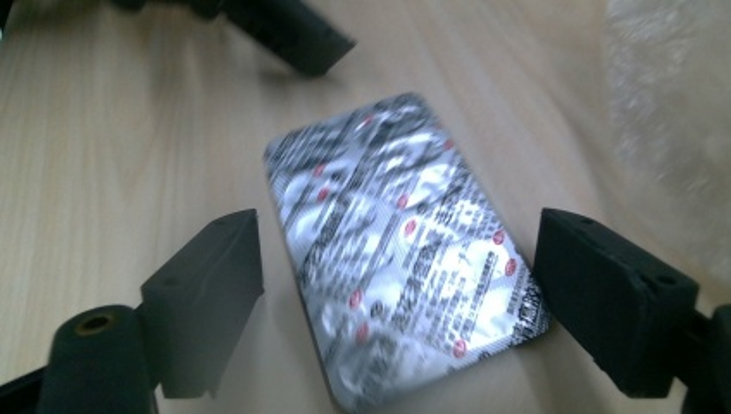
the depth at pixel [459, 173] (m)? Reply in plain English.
The camera is separated from pixel [459, 173] by 0.119 meters.
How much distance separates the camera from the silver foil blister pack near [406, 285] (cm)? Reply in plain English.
The z-distance from the camera to the silver foil blister pack near [406, 285] is 10.4 centimeters.
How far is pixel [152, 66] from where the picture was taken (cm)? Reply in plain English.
The distance between the lens and pixel [152, 66] is 16.3 centimeters.
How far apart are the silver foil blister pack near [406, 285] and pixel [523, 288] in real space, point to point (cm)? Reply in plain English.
The 3D distance between the silver foil blister pack near [406, 285] and pixel [523, 288] comes to 3.0 centimeters.
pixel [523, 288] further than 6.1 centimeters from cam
Yes.
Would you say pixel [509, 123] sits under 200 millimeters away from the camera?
Yes.
